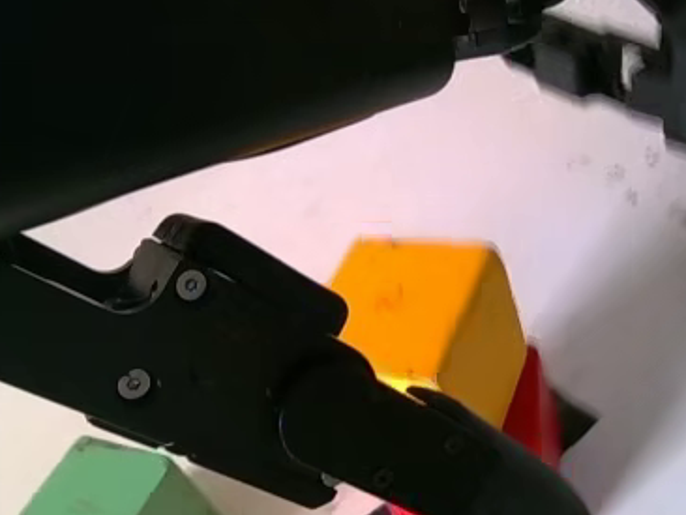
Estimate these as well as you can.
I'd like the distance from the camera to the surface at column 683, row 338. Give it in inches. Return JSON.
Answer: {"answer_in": 10.1}
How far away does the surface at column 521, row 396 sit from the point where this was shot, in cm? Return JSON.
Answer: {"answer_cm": 21.0}
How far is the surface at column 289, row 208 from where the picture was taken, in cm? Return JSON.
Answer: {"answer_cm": 36.7}
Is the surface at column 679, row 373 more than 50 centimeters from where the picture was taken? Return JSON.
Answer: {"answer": false}
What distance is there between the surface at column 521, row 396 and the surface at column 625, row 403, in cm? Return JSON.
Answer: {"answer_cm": 5.6}
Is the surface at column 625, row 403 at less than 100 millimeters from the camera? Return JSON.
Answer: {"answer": false}
